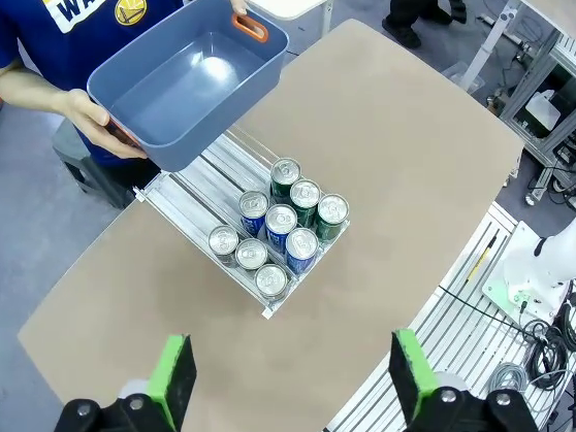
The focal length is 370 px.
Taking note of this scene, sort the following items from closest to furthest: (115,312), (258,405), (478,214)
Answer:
(258,405), (115,312), (478,214)

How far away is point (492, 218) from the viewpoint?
90.2 centimetres

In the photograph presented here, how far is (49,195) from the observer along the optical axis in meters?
1.692

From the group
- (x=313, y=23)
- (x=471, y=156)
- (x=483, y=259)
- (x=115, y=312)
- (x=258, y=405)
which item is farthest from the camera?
(x=313, y=23)

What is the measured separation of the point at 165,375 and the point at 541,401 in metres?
1.032

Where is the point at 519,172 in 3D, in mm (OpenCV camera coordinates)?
(1296, -249, 1792)

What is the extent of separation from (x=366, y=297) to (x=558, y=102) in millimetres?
1803

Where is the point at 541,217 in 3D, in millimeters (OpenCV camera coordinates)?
(1392, -1, 1712)

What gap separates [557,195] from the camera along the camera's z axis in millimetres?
1763

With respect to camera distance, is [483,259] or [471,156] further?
[483,259]

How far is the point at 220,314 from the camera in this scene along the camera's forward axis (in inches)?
26.82

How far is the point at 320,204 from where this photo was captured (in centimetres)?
60.4

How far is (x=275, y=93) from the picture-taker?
846mm

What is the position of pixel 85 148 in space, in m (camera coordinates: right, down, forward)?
(-0.808, -0.270, 1.314)

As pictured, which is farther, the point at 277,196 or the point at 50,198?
the point at 50,198

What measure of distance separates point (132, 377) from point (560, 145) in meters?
2.136

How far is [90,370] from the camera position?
0.632m

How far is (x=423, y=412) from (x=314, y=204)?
52.5 cm

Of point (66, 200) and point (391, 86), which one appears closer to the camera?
point (391, 86)

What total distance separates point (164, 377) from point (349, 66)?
2.972ft

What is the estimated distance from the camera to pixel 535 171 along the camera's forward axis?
1.803 meters

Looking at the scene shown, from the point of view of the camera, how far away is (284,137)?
80.7 cm

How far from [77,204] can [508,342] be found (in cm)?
189.7
